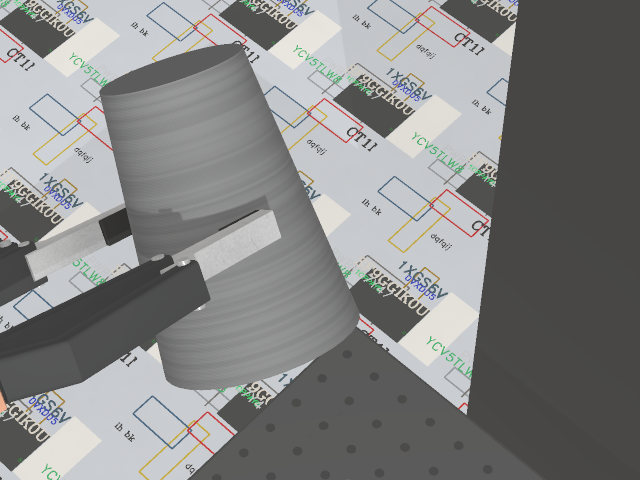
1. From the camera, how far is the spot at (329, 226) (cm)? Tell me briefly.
That's 201 cm.
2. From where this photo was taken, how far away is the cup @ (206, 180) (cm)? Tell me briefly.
59 cm from the camera.
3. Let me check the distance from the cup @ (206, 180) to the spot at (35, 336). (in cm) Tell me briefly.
Approximately 10 cm.
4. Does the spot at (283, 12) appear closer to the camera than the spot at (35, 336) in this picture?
no
